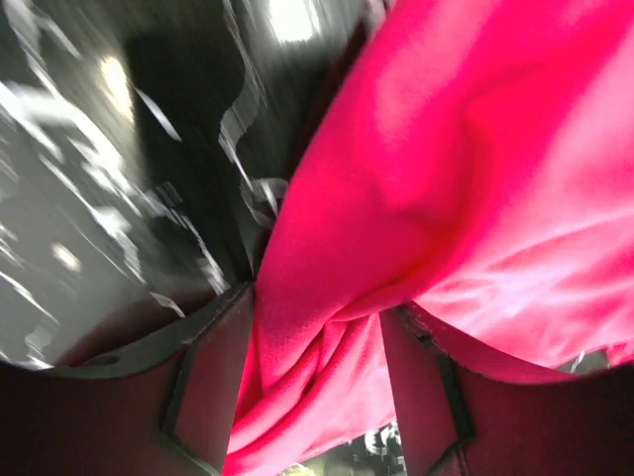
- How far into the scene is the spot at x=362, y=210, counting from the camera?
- 12.6 centimetres
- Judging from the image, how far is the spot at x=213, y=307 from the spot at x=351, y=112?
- 7.0 centimetres
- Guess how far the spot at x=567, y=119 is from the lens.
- 11.7 centimetres
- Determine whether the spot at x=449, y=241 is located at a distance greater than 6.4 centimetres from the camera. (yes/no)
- Yes
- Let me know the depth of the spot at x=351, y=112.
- 11.2 centimetres
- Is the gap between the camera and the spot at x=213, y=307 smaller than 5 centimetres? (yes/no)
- No
